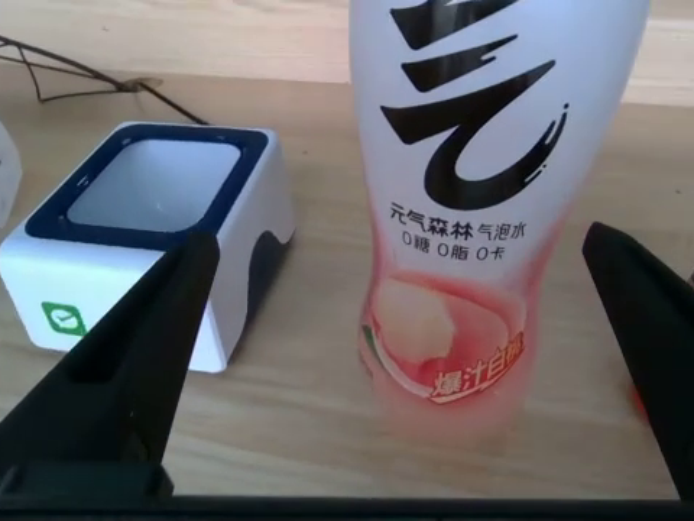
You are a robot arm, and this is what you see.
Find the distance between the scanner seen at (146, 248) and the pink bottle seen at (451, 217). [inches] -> roughly 5.2 inches
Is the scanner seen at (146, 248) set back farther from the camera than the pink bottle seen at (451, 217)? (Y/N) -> Y
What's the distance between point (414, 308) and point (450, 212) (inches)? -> Best guess: 1.5 inches.
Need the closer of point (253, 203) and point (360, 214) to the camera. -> Point (253, 203) is in front.
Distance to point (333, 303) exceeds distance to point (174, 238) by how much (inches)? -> Something like 2.0 inches.
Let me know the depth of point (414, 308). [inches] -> Close to 5.4 inches.
